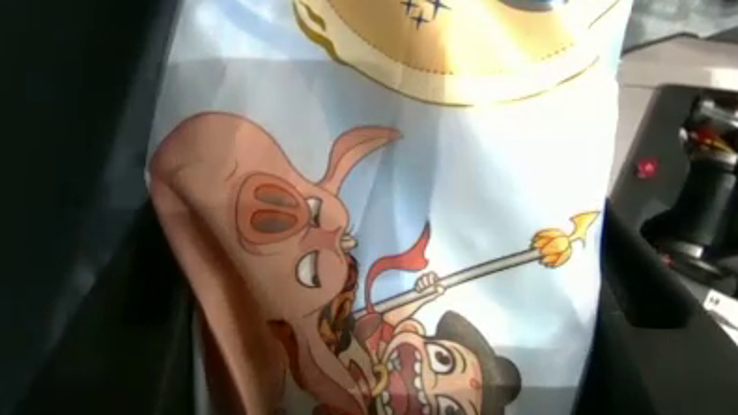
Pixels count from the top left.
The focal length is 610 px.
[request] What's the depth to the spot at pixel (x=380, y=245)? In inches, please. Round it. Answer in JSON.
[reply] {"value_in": 4}
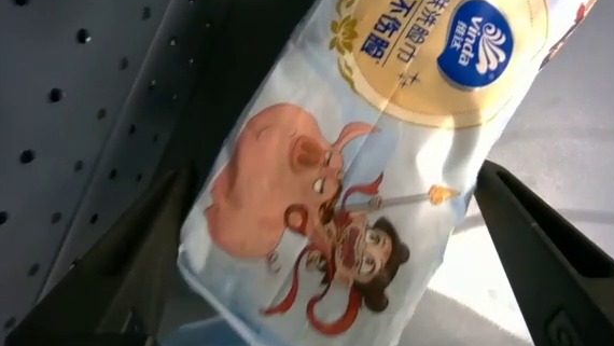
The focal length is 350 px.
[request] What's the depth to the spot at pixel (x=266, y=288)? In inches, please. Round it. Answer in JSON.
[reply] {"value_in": 4}
